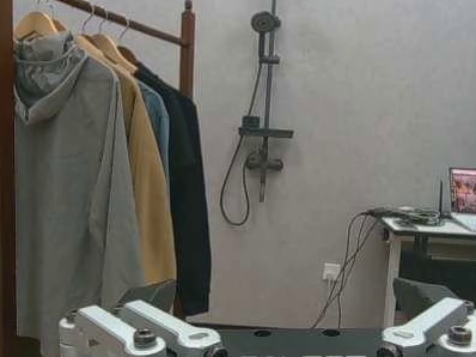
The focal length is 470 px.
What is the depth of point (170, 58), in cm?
241.8
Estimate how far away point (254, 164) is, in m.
2.412
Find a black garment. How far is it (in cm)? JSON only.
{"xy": [185, 161], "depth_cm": 118.8}
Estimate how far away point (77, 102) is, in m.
0.974
